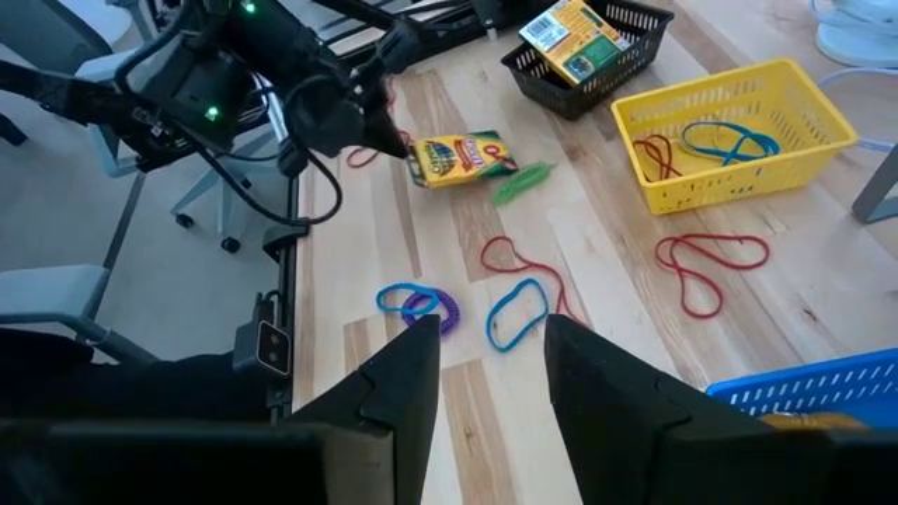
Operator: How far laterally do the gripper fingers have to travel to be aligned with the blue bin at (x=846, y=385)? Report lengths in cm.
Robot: right: 22.6
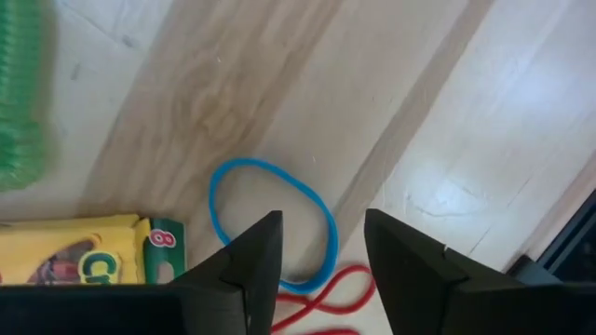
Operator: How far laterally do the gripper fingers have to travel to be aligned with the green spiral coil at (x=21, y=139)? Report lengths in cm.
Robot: left: 9.7
